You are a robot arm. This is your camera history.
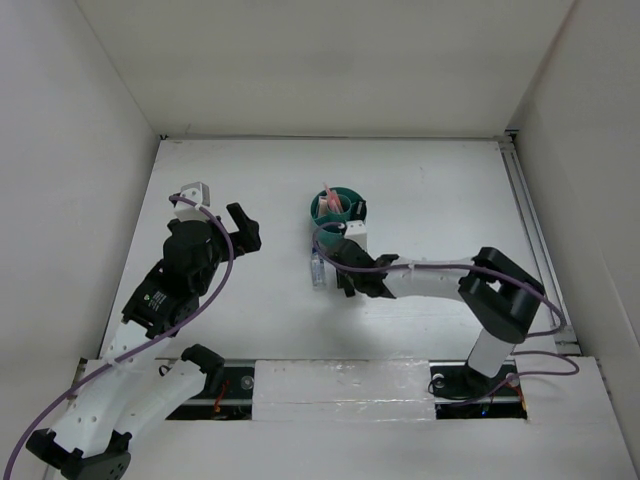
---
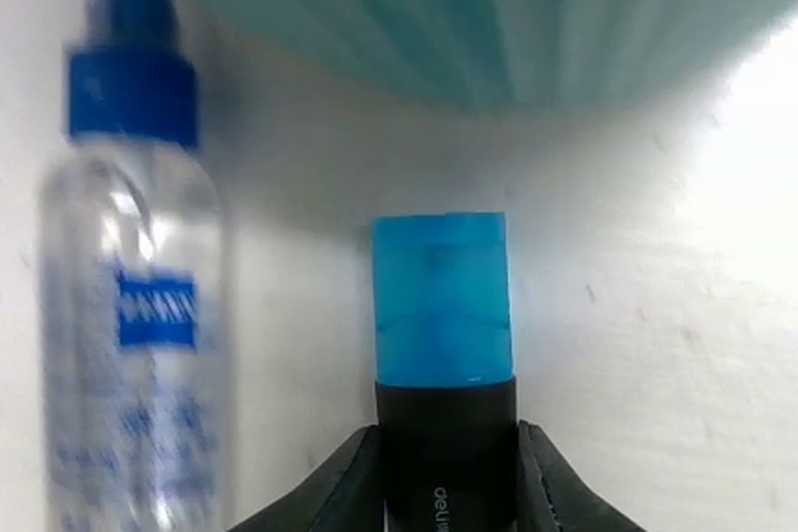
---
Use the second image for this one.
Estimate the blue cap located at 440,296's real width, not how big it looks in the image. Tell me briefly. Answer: Measured across, the blue cap located at 440,296 comes to 25 millimetres.
